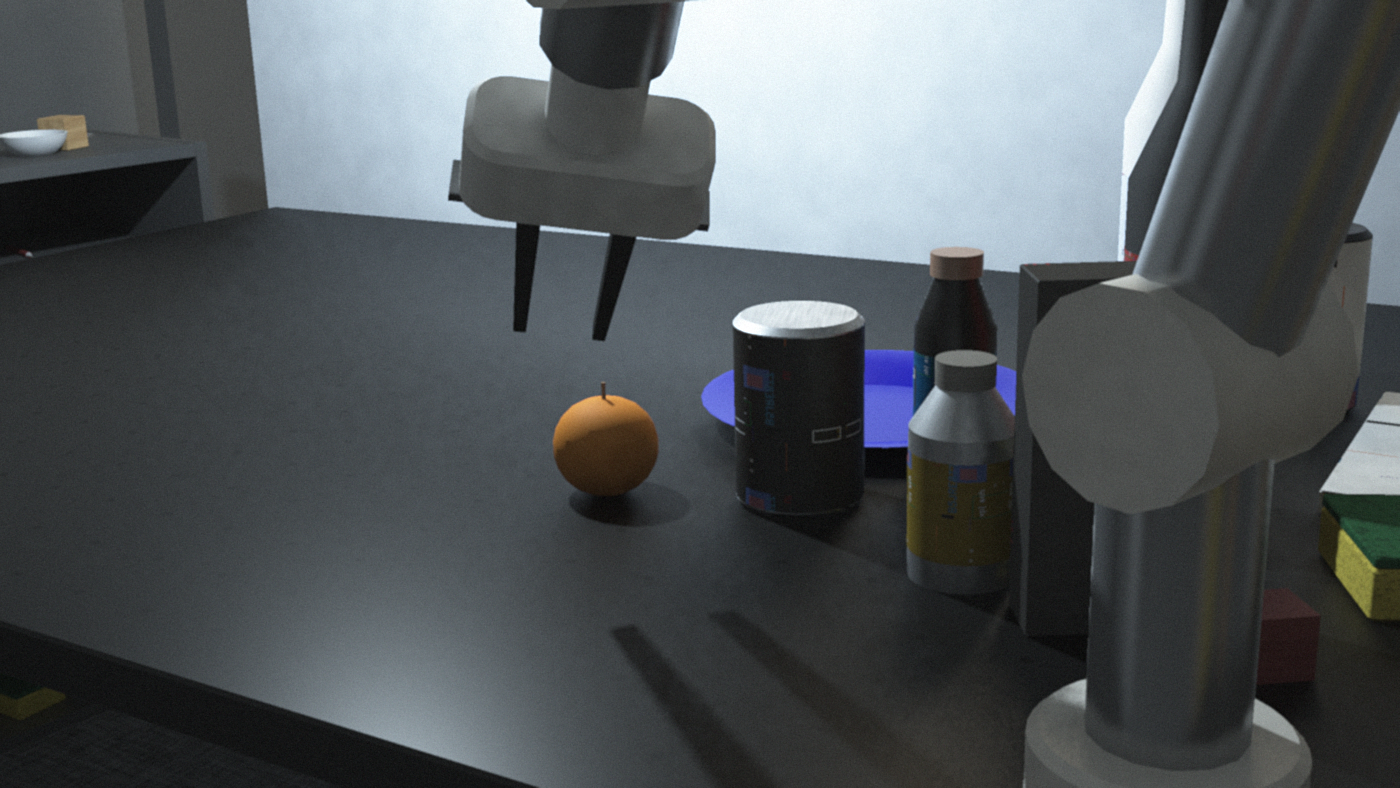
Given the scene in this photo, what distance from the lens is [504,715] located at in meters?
0.659

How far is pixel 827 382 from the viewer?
84.8 cm

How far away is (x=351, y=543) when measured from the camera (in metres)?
0.854

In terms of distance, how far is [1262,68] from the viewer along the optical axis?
0.450 metres

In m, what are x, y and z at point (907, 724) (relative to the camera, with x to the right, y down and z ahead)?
(0.086, 0.137, 0.643)

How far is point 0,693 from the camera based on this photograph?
1.950 m

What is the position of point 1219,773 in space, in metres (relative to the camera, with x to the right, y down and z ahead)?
(0.178, 0.130, 0.533)

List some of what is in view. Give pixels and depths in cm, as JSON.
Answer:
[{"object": "bottle", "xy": [961, 479], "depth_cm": 75.0}]

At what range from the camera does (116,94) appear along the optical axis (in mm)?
4127

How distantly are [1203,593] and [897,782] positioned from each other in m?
0.149

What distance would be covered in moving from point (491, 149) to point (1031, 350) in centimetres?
27.3

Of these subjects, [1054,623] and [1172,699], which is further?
[1054,623]

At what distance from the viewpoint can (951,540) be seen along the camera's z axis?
76.1 cm

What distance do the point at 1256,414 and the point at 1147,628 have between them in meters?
0.086

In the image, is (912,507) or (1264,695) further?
(912,507)

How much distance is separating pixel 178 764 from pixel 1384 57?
67.92 inches

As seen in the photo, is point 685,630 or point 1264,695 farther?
point 685,630

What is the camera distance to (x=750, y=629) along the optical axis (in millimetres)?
735
